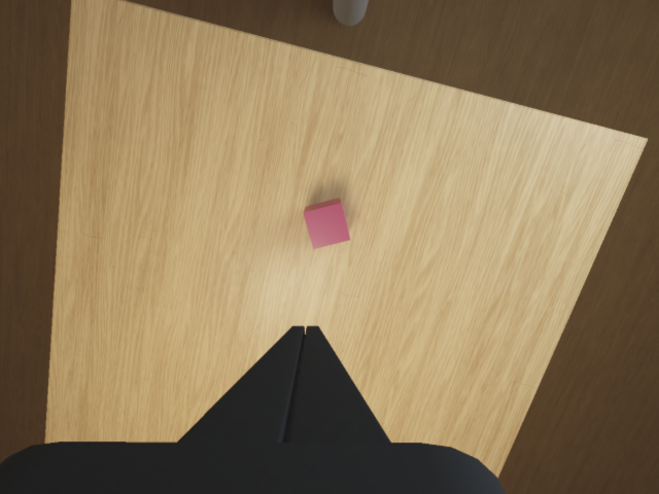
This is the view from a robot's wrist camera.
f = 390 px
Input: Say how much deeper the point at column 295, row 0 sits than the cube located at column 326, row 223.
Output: 66.6 cm
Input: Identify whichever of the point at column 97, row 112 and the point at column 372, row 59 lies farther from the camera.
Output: The point at column 372, row 59
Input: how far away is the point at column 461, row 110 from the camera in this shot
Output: 39.8 cm
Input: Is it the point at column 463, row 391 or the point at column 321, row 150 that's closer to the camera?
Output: The point at column 321, row 150
